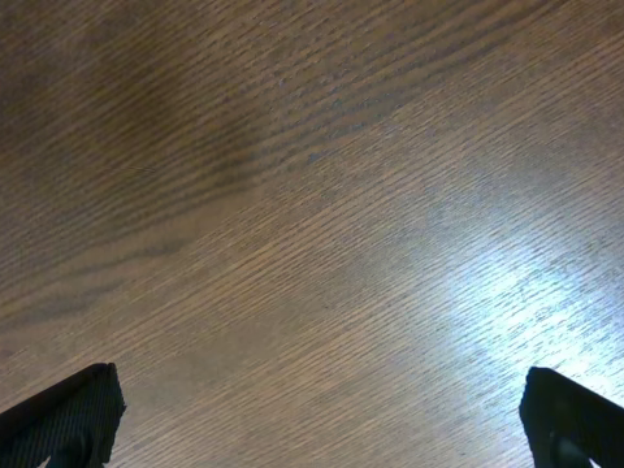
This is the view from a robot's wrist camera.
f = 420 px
Question: Checking: how far is the point at column 267, row 346 from my camera right now?
Answer: Its depth is about 8in.

Question: Does the gap between the lens and the point at column 488, row 209 exceed 20in?
Answer: no

Question: how about the point at column 50, row 251, is it farther than 10in from the camera
Answer: no

Question: How far away does the point at column 129, row 203 sit from the point where this was shot?
Answer: It's about 7in away.

Question: Work out how far the point at column 74, row 349 is from the camera's viewpoint.
Answer: The point at column 74, row 349 sits about 8in away.

Question: dist the point at column 74, row 349 to the point at column 129, row 203?
Answer: It's about 3in.

Question: From where this photo was taken, how far away is the point at column 494, row 180?
Answer: The camera is 7in from the point at column 494, row 180.

Question: distance camera the point at column 411, row 219
Answer: 8in.

